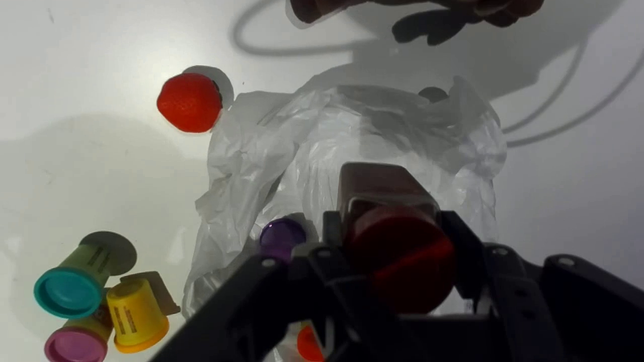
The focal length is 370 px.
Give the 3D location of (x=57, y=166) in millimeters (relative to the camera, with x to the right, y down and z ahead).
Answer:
(-231, -14, 320)

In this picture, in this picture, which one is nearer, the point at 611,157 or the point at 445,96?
the point at 445,96

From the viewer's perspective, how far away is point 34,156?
31.5 cm

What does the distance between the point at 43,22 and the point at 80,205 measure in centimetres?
15.5

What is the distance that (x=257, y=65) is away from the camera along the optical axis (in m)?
0.305

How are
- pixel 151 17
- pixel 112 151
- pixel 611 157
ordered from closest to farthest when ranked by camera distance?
pixel 151 17, pixel 112 151, pixel 611 157

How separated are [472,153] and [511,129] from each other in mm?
90

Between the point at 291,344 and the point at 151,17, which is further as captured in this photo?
the point at 291,344

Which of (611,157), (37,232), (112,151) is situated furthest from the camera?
(611,157)

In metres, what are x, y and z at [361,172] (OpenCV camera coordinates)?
(0.019, -0.006, 0.190)

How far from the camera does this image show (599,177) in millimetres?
397

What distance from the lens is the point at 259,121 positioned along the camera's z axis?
0.284 m

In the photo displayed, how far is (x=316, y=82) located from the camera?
317mm

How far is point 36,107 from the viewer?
0.979 feet

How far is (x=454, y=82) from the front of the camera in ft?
1.090

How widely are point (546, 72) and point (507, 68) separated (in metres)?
0.039

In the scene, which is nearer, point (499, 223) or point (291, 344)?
point (291, 344)

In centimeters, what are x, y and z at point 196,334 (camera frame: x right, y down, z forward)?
(-3.0, 3.6, 8.7)

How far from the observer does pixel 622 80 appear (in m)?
0.352

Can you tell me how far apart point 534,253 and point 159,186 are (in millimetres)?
414

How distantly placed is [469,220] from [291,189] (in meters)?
0.163

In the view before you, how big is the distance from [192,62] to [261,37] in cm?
5.9

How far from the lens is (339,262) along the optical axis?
11.9cm
